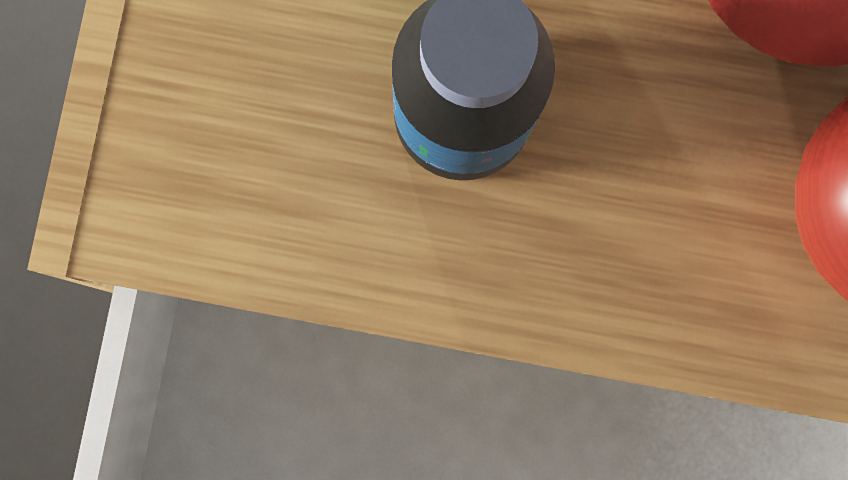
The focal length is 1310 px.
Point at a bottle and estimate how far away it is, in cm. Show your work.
Location: (470, 84)
Edges: (393, 90), (550, 90)
Size in the image = 550 - 393 = 157 px
Physical size ≈ 4.3 cm
Distance from the camera = focal length · physical size / size in the image = 1310 · 4.3 / 157 = 35.9 cm
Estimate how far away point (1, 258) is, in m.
1.010
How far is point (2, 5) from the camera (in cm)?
103.0
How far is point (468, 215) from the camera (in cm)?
42.1
